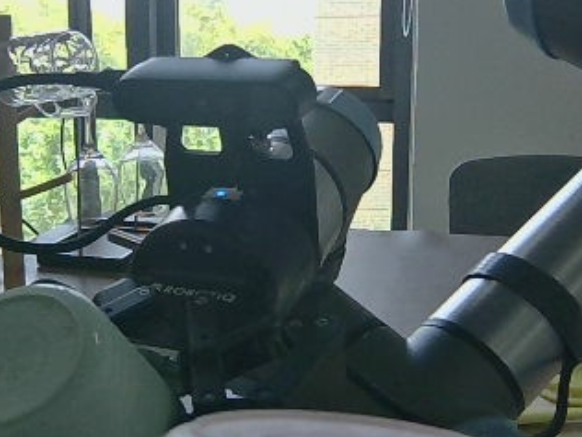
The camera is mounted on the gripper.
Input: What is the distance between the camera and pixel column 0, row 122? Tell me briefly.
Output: Around 92.9cm.
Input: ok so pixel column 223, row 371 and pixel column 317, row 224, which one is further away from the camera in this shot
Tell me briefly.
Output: Pixel column 317, row 224 sits farther back.
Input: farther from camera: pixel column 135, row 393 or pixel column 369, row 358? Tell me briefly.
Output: Probably pixel column 369, row 358.
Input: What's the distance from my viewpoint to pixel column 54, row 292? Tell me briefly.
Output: It's roughly 26.2cm from the lens.
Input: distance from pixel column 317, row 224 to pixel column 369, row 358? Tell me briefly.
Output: Straight line: 7.5cm.
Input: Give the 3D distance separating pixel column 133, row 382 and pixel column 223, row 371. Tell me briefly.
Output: I get 6.9cm.
